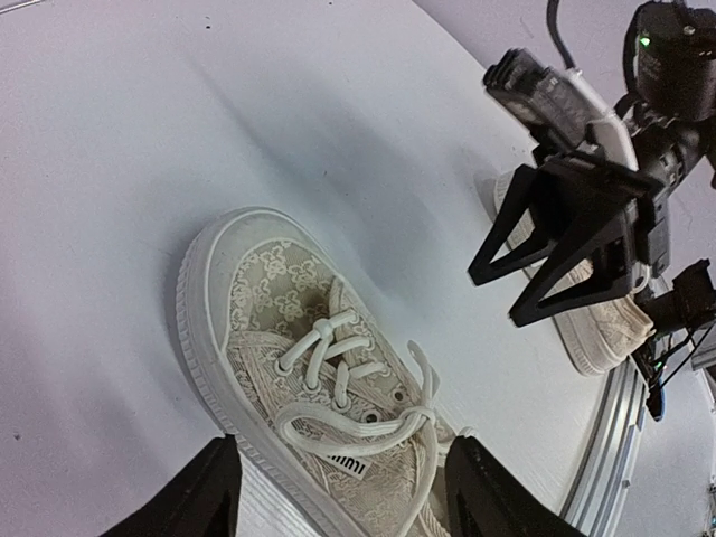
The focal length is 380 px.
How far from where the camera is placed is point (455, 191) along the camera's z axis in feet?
1.228

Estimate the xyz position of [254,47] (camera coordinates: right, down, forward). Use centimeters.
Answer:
(-9.4, -21.5, 33.5)

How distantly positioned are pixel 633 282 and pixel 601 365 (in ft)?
0.706

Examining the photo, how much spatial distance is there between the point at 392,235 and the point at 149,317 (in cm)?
19.3

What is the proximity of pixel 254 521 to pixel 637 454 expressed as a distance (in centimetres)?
44.9

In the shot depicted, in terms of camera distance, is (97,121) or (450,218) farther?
(450,218)

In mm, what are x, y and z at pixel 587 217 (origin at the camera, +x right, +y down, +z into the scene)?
(122, -22, 167)

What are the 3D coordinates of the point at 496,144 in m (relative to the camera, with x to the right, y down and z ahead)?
(0.200, -0.158, 0.473)

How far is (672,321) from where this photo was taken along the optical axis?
0.413 metres

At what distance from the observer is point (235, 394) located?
169 mm

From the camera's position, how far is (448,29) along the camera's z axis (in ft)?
2.047

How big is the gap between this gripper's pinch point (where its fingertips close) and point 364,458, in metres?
0.075

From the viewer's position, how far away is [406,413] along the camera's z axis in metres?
0.163

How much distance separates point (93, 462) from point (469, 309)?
29.2 cm

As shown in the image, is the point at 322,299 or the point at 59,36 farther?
the point at 59,36

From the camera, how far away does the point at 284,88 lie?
325mm

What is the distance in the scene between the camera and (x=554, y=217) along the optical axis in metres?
0.211

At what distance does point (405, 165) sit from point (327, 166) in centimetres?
8.9

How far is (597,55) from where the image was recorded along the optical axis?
0.483 m

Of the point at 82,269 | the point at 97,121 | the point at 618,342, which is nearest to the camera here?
the point at 82,269

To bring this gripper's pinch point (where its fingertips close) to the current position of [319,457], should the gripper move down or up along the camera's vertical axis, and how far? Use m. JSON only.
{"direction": "down", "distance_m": 0.039}

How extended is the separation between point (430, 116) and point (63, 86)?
379 millimetres

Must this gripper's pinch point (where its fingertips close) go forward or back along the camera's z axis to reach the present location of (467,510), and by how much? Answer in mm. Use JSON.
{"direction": "back", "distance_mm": 17}

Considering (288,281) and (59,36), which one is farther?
(59,36)

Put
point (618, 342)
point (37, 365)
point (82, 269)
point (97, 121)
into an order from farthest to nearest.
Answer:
1. point (618, 342)
2. point (97, 121)
3. point (82, 269)
4. point (37, 365)

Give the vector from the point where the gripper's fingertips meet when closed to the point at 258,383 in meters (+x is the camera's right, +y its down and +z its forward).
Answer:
(-0.042, 0.004, 0.074)

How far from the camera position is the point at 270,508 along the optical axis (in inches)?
6.94
